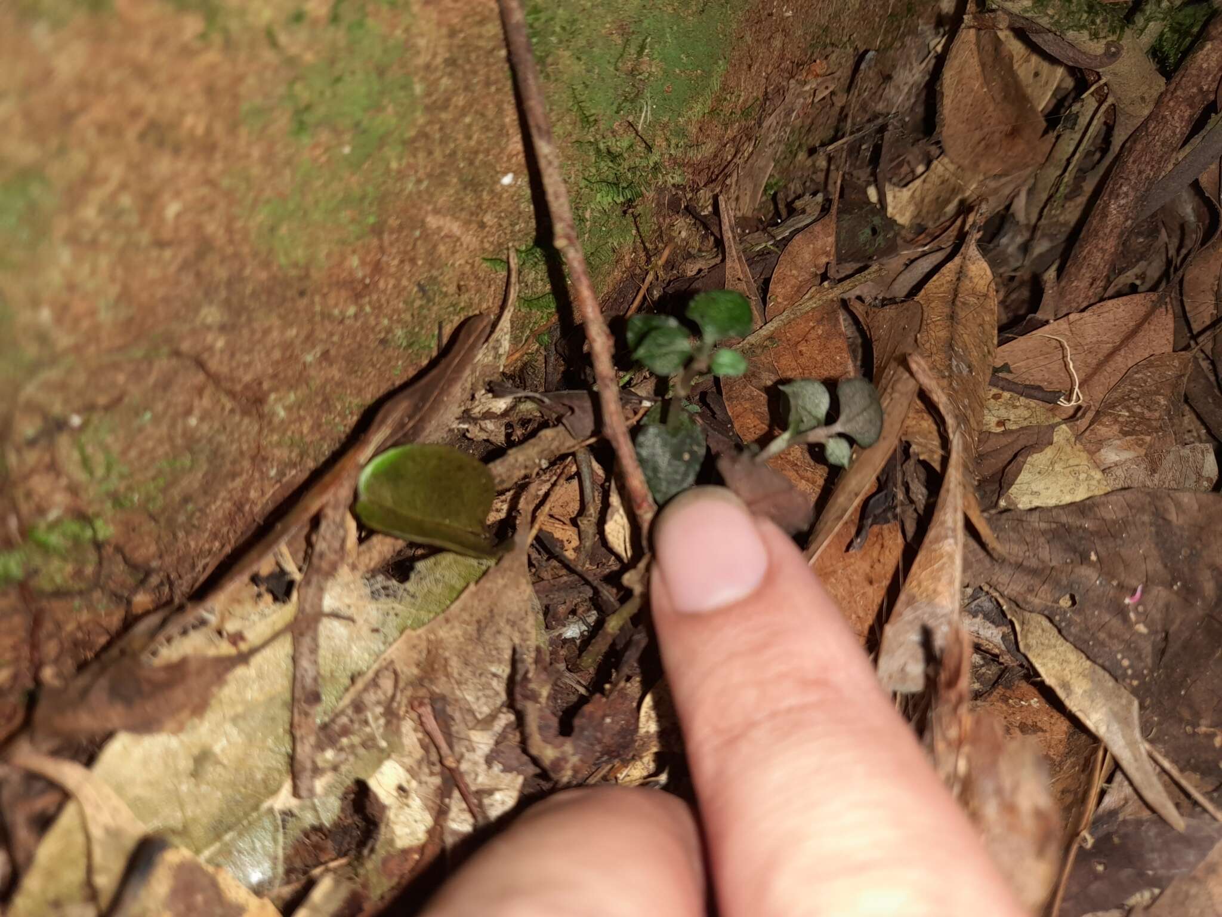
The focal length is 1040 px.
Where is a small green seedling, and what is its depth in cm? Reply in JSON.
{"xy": [704, 356], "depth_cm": 13.2}
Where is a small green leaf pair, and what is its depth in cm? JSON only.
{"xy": [815, 414], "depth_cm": 14.0}
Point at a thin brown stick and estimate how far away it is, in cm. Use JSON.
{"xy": [308, 636], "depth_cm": 12.5}
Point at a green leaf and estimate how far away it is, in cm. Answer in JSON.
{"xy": [428, 498], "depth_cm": 12.6}
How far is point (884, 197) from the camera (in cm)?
18.9
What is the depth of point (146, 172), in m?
0.100
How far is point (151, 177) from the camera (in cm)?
10.1
